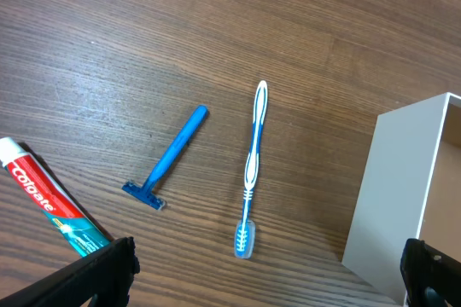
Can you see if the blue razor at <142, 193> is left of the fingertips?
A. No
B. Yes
B.
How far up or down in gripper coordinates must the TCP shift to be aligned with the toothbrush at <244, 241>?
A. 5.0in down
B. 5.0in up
A.
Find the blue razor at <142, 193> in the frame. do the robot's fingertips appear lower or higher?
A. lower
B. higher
A.
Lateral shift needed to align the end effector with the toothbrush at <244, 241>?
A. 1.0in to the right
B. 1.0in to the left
B.
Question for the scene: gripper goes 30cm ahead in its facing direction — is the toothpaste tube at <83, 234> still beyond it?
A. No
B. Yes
A.
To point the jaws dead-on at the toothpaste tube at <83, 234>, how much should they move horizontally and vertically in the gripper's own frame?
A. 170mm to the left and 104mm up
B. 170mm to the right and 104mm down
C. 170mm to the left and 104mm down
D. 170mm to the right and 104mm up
C.
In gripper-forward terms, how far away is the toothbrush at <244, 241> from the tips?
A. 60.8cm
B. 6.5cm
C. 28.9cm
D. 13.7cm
D.
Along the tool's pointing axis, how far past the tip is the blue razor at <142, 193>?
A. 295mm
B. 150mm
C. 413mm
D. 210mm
B.
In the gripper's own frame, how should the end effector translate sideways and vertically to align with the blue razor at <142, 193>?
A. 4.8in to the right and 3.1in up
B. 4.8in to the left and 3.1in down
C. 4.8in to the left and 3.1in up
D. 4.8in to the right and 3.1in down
B.
